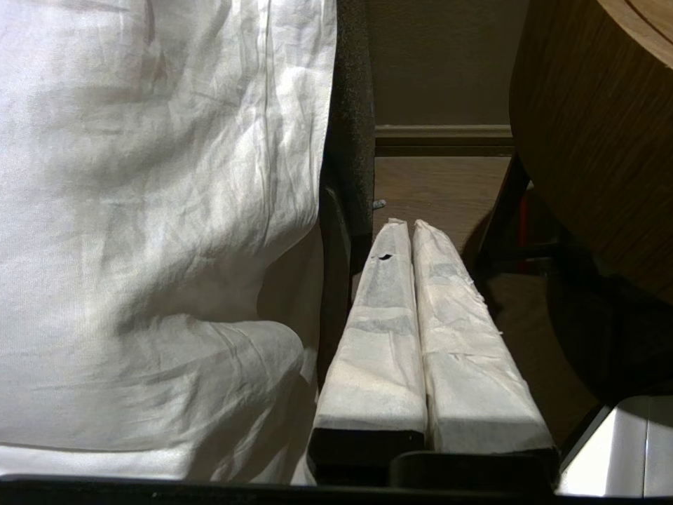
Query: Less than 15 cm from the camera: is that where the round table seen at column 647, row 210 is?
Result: no
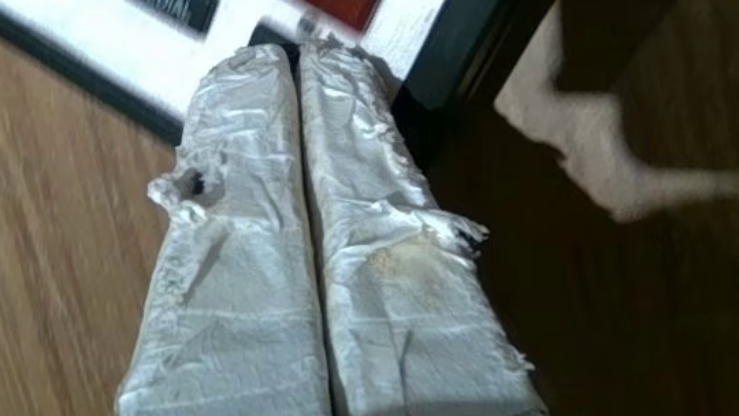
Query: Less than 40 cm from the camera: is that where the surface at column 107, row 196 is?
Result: yes
